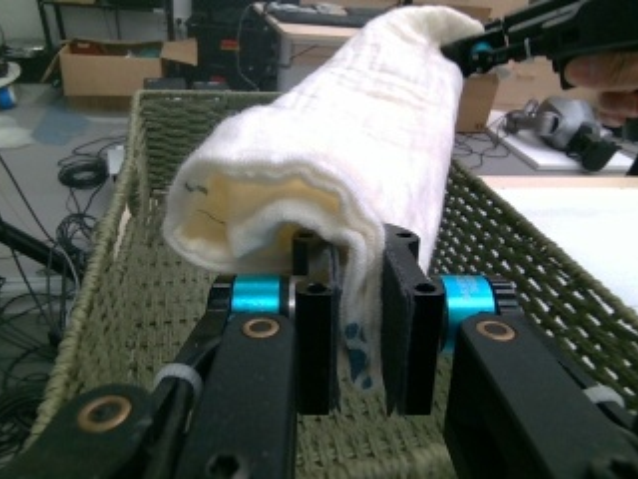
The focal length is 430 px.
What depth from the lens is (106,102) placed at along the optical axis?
7.715 feet

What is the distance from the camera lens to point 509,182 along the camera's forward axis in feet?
2.033

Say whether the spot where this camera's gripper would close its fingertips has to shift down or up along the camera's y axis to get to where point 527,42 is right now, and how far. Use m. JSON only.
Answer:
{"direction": "up", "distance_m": 0.125}

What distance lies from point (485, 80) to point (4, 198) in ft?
8.091

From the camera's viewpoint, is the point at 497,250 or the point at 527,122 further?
the point at 527,122

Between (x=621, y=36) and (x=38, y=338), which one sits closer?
(x=621, y=36)

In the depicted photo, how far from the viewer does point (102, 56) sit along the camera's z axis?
86.48 inches

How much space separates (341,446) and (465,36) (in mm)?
271

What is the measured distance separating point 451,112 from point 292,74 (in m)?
1.815

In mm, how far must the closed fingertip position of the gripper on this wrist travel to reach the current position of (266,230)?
23

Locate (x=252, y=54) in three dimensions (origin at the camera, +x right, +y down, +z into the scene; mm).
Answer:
(-383, -1056, 2465)

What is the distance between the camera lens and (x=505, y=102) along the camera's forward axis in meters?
2.934

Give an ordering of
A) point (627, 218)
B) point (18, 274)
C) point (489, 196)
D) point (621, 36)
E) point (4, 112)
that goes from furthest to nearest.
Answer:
point (4, 112) > point (18, 274) > point (627, 218) > point (489, 196) > point (621, 36)

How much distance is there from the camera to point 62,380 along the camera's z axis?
149 mm

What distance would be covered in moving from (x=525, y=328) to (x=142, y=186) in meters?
0.358

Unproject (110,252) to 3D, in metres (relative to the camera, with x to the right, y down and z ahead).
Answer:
(-0.110, 0.007, 0.225)

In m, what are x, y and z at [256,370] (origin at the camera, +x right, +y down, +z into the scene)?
(-0.009, 0.018, 0.060)

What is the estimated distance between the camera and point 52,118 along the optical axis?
2.235 metres

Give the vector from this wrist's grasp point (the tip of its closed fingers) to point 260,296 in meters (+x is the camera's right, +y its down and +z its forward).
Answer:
(-0.018, 0.003, -0.031)

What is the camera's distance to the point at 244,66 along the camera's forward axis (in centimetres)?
255.2

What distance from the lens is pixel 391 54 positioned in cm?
25.3

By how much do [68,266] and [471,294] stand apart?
1.340 metres

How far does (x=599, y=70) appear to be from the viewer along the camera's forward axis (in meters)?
0.261

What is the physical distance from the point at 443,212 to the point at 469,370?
0.304 meters

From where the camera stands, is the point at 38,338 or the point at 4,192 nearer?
the point at 38,338

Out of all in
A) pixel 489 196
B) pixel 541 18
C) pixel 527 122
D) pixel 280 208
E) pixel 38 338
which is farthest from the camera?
pixel 527 122

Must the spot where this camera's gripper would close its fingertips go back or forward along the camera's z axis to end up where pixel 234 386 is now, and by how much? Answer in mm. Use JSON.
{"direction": "back", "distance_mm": 57}
